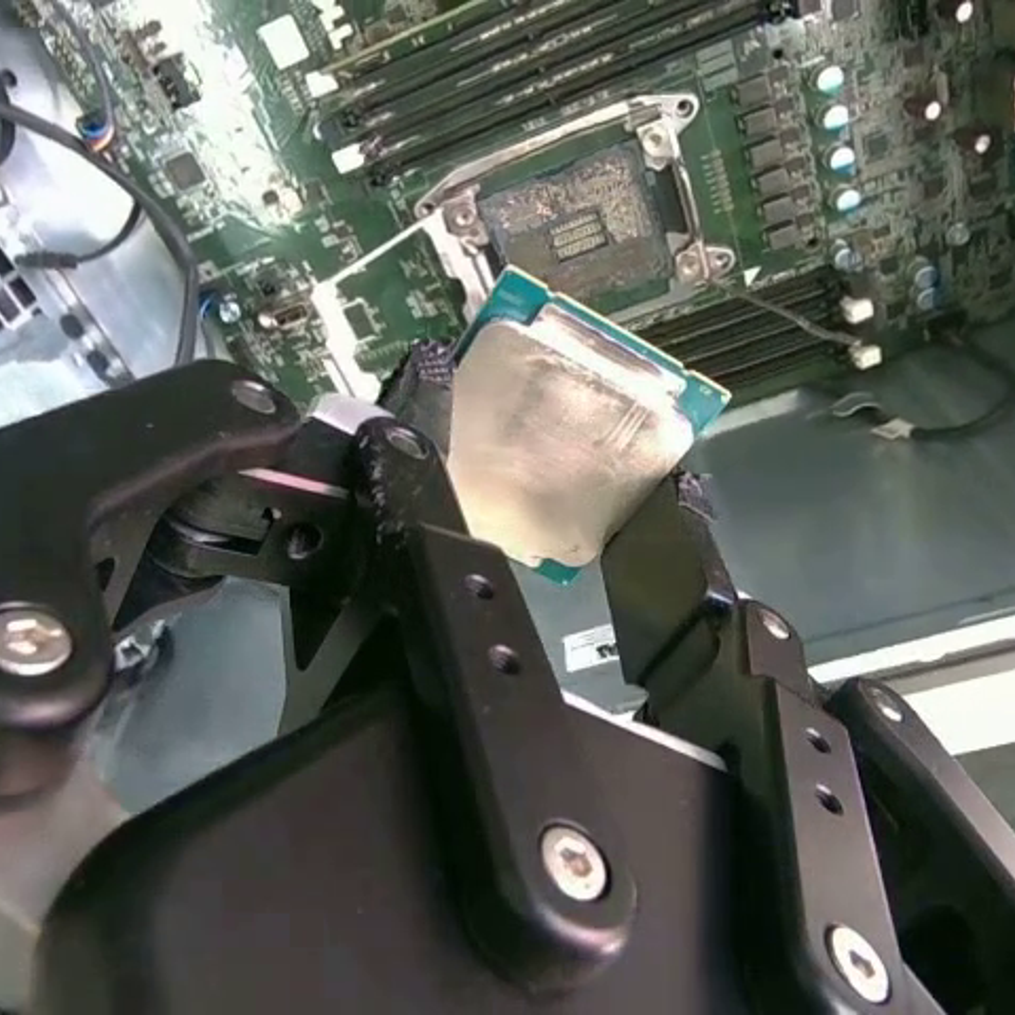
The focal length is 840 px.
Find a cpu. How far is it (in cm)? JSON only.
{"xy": [567, 436], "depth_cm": 14.5}
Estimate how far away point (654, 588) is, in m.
0.138
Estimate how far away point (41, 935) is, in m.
0.054
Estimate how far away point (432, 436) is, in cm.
12.6
